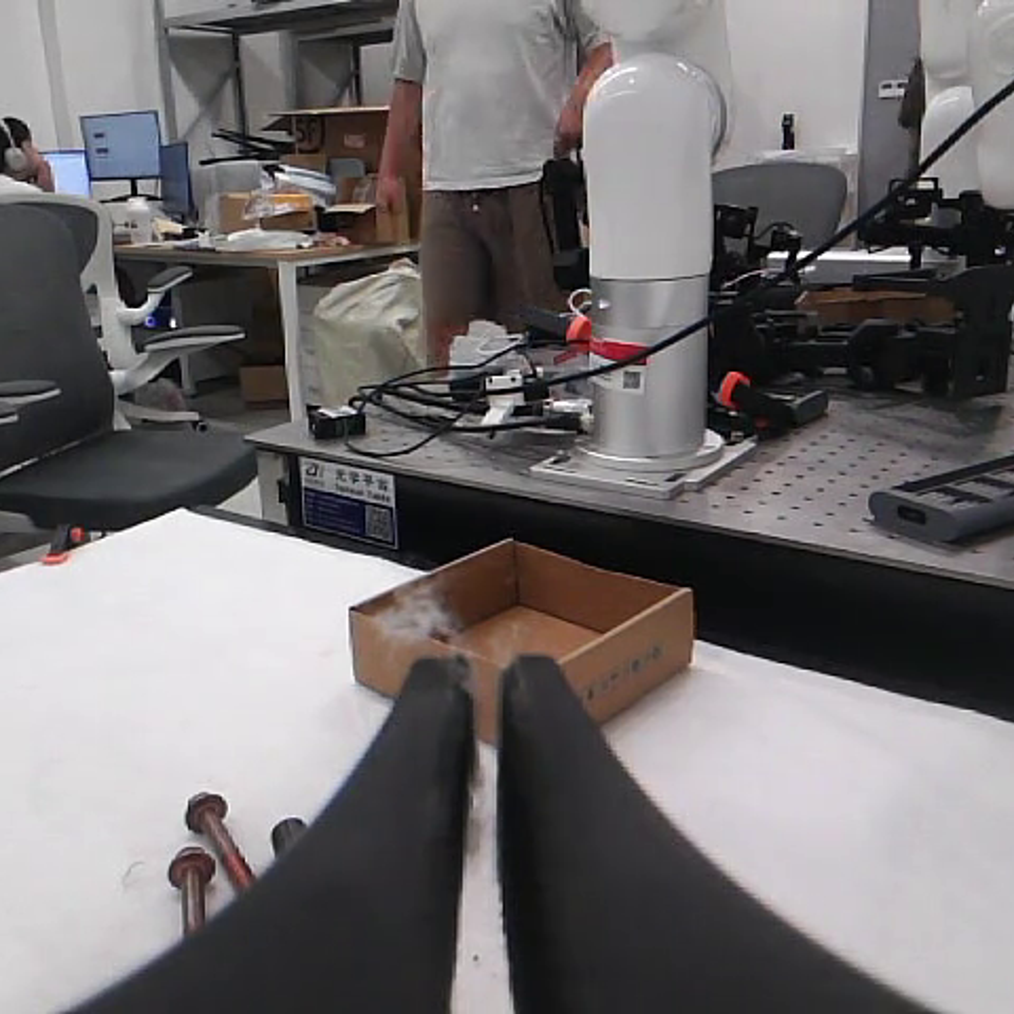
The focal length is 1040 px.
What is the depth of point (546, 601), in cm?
73.2
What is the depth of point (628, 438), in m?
0.859
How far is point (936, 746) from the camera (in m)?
0.549
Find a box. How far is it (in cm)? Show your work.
Position in the image: (626, 651)
Opposite edges: (353, 666), (693, 607)
Size in pixels = sqrt((693 - 353)**2 + (666 - 607)**2) = 345 px
True size ~ 21.2 cm
Distance = focal length * true size / size in pixels = 1040 * 21.2 / 345 = 63.9 cm
